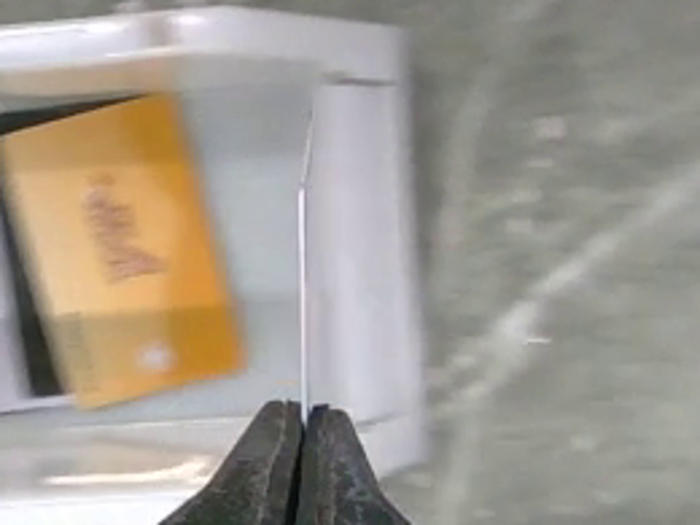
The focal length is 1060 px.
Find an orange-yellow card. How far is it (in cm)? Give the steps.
Pixel: (100, 184)
Opposite edges: (82, 114), (157, 392)
Apparent size = √((157 − 82)² + (392 − 114)²) = 288 px
Real size ≈ 8.6 cm
Distance = focal length × real size / apparent size = 1060 × 8.6 / 288 = 31.7 cm
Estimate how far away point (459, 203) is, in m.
0.322
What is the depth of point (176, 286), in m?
0.319
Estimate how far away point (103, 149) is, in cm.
31.4
